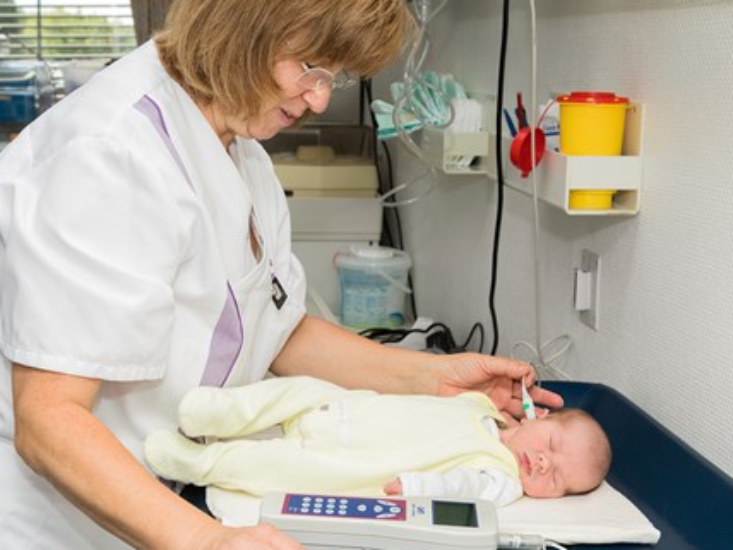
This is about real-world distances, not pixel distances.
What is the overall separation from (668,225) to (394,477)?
0.52m

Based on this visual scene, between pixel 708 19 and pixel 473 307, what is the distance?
3.75 feet

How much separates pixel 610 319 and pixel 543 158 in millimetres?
262

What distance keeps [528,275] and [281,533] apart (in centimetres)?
113

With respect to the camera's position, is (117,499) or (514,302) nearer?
(117,499)

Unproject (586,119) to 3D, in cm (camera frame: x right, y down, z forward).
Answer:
(31, -22, 166)

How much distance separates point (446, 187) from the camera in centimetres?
278

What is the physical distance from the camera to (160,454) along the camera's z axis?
137cm

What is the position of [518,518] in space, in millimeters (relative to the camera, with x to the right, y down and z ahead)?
(169, 272, 1347)

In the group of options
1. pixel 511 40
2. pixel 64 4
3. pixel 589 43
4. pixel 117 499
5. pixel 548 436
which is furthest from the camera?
pixel 64 4

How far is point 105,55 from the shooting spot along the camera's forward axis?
502 centimetres

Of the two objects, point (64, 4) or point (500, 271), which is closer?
point (500, 271)

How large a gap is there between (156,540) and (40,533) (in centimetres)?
33

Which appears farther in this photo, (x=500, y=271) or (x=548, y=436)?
(x=500, y=271)

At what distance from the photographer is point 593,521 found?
135 centimetres

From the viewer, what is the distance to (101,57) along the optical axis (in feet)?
16.4

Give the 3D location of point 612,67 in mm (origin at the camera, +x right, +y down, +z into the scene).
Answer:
(365, -308, 1774)

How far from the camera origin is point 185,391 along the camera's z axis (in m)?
1.41

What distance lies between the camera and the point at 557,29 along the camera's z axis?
2008 mm

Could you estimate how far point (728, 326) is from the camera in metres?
1.43

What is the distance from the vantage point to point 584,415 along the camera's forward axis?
158cm

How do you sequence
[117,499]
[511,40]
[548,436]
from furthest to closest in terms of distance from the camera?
1. [511,40]
2. [548,436]
3. [117,499]

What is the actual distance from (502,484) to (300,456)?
0.24m
